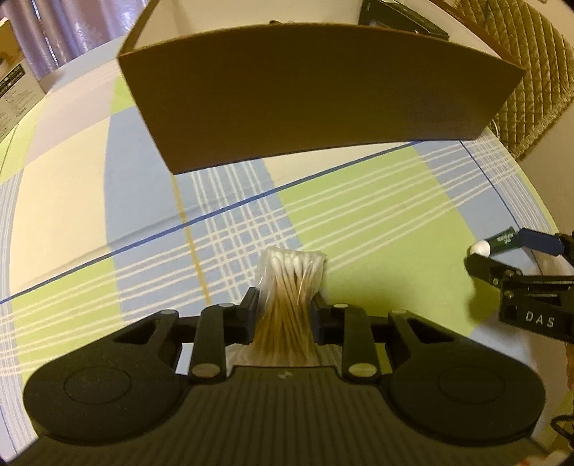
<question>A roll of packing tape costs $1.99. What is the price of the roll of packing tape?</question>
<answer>$1.99</answer>
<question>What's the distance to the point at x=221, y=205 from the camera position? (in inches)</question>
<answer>7.9</answer>
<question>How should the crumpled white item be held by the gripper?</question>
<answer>Grip it gently but firmly so that it does not tear or slip out.</answer>
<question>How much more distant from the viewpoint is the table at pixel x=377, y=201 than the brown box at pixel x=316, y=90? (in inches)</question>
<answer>1.9</answer>
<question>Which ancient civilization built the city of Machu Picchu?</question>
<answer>Machu Picchu was built by the Inca in the fifteenth century.</answer>
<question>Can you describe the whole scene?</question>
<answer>A black gripper at the bottom of the view holds something white and crumpled over a surface with a striped pattern in blue, green, yellow and white. An open brown box with a dark object inside stands at the top. Another black gripper on the right holds a small dark item with a whitish end.</answer>
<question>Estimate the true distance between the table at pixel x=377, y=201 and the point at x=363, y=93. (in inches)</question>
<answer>3.4</answer>
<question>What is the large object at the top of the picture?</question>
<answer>A brown open box</answer>
